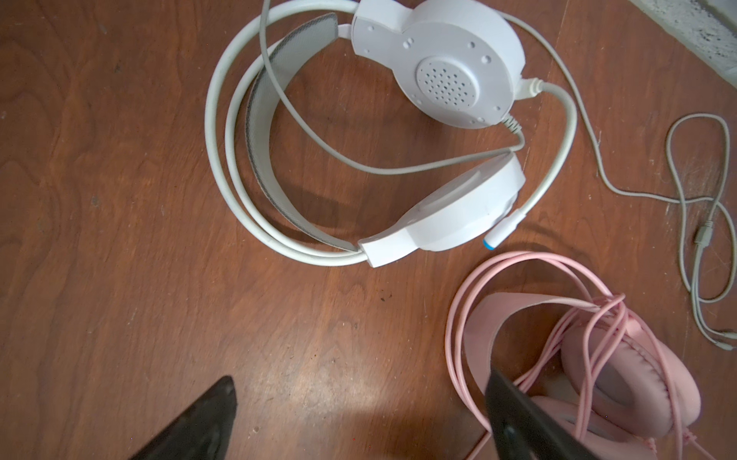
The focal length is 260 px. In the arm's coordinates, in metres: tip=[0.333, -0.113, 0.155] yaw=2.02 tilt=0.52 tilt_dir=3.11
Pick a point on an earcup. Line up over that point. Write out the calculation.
Earcup: at (630, 391)
Going straight down, the gripper lands at: (318, 298)
Offset right in the picture: about 0.275 m
Offset up in the picture: about -0.083 m
Picture right, in the arm's axes = (cos(yaw), sin(yaw)) = (cos(2.02), sin(2.02)) = (-0.434, 0.901)
Picture up, in the arm's axes = (-sin(yaw), cos(yaw)) = (-0.901, -0.434)
Move = offset right * picture right + offset up * picture up = 0.275 * (-0.434, 0.901) + (-0.083) * (-0.901, -0.434) = (-0.045, 0.284) m
Target = tip + move = (0.333, -0.113) + (-0.045, 0.284) = (0.288, 0.171) m
Distance to move = sqrt((-0.045)^2 + 0.284^2) = 0.288 m
Lined up before moving (within 0.02 m)? 0.288 >= 0.02, so no
